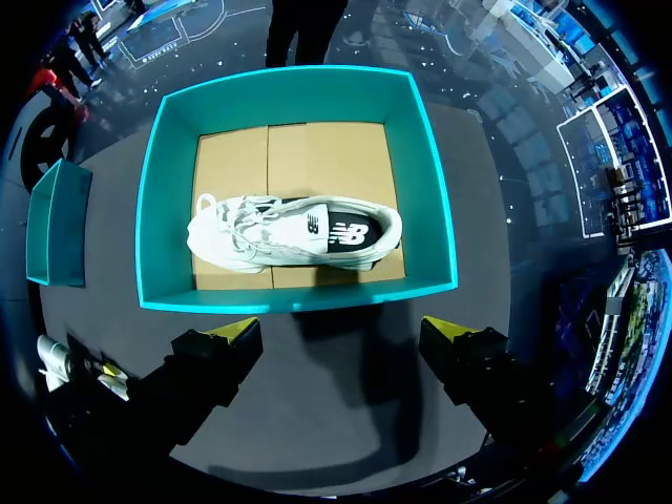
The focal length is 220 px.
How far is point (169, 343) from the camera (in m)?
0.295
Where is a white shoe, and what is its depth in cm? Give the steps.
Pixel: (294, 233)
Opposite edges: (294, 265), (295, 198)
Size in pixels = √((295 − 294)² + (265 − 198)²) = 67 px
Real size ≈ 7.5 cm
Distance = focal length × real size ÷ size in pixels = 220 × 7.5 ÷ 67 = 24.6 cm
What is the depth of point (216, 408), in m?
0.292
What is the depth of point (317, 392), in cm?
32.2
